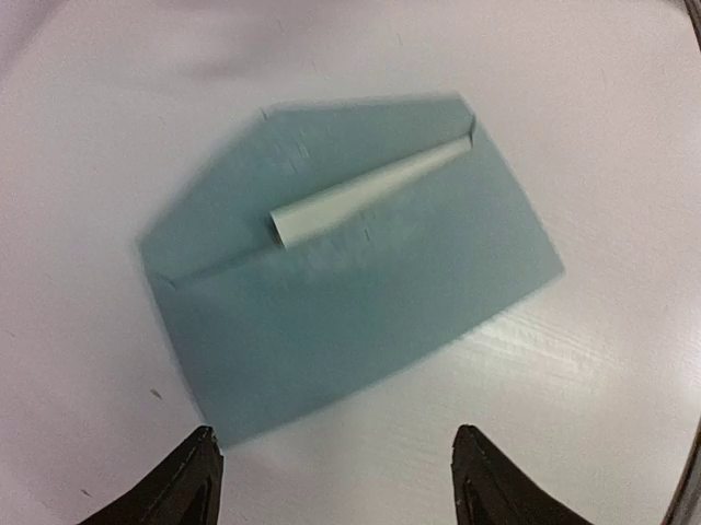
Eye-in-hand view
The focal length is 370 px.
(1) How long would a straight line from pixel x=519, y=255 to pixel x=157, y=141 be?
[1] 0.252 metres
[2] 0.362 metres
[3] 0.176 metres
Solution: [1] 0.252 metres
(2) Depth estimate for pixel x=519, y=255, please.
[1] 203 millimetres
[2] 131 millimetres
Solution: [1] 203 millimetres
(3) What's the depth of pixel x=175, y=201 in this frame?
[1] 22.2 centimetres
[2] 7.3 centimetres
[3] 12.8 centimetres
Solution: [1] 22.2 centimetres
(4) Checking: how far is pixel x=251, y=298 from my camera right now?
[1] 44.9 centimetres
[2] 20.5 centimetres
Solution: [2] 20.5 centimetres
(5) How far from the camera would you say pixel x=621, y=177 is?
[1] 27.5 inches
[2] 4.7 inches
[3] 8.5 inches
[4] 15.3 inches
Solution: [3] 8.5 inches
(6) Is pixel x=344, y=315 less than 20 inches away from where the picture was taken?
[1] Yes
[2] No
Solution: [1] Yes
